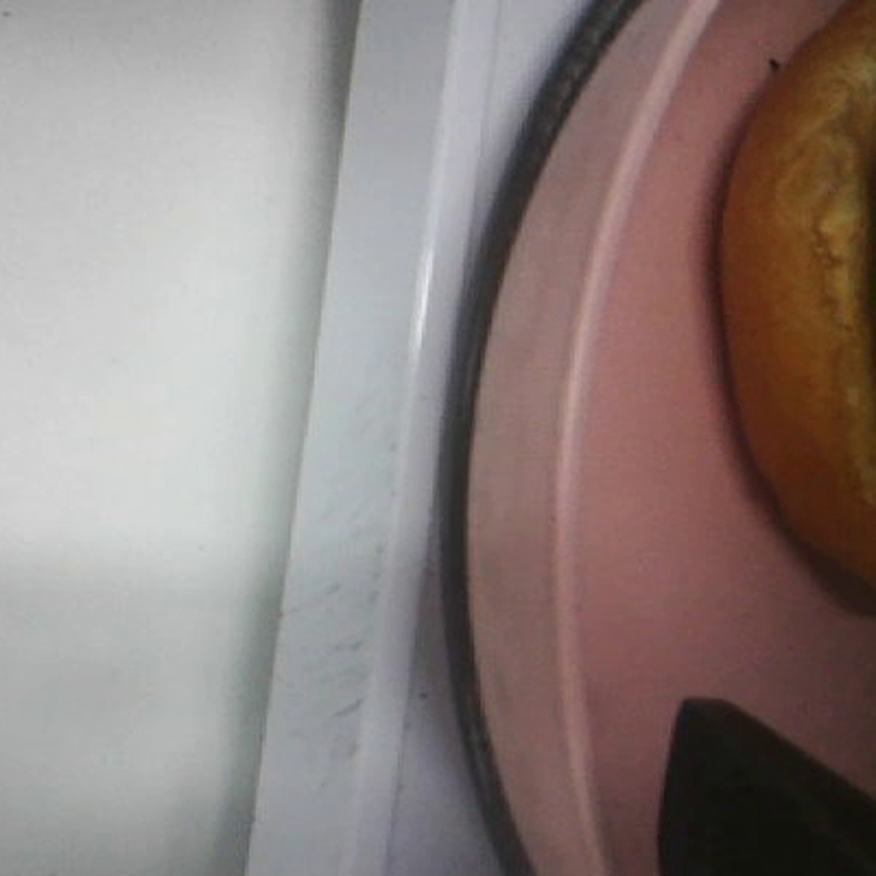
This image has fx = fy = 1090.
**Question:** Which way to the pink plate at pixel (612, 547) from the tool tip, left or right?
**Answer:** Right

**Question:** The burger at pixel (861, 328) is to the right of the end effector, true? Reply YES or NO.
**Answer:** YES

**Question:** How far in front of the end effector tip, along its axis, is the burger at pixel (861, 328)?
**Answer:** 4.5 cm

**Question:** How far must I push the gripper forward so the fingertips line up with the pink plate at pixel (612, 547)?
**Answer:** 5.1 cm

